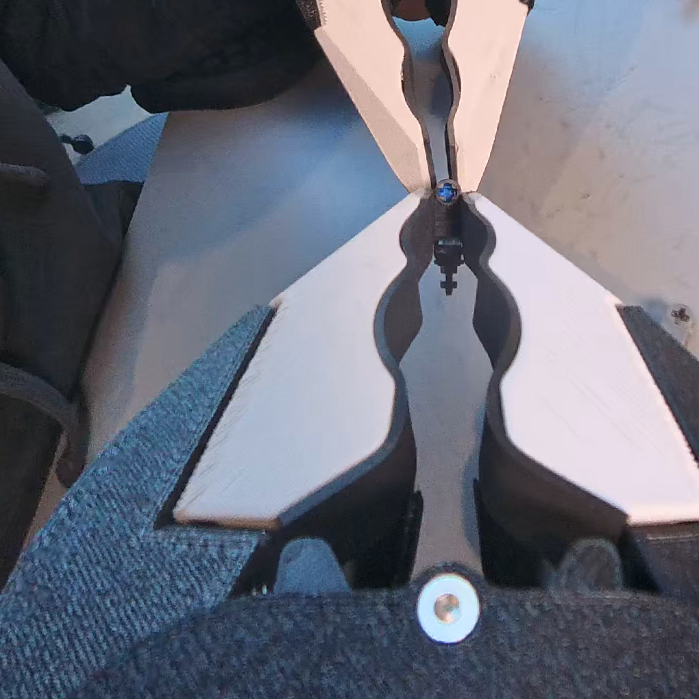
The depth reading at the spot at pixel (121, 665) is 58 mm.
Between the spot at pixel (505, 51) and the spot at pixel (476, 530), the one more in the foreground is the spot at pixel (505, 51).
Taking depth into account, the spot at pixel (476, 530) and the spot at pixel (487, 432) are 95 mm apart.
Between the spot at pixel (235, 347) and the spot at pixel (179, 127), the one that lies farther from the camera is the spot at pixel (179, 127).
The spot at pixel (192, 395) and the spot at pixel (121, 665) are 35 mm apart.
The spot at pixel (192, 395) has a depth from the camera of 86 mm.
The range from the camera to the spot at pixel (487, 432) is 78 mm.
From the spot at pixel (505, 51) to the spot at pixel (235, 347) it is 117 mm.
